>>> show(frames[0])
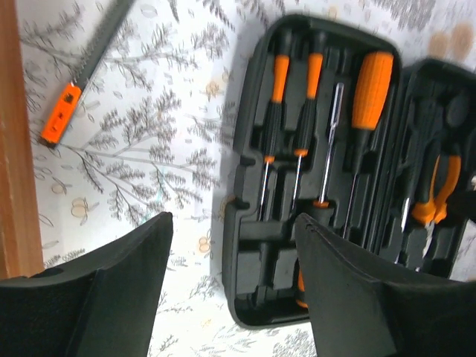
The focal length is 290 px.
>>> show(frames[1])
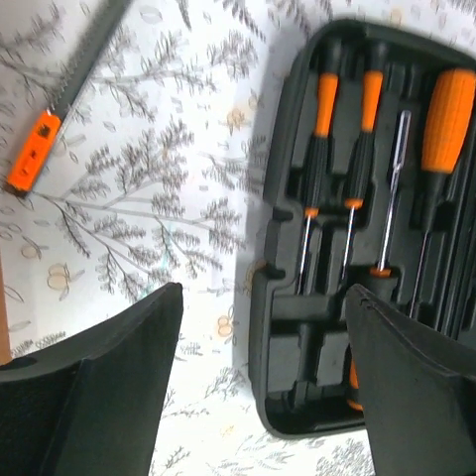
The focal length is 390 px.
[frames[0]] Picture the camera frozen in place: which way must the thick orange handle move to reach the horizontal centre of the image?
right

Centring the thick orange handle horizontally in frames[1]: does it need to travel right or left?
right

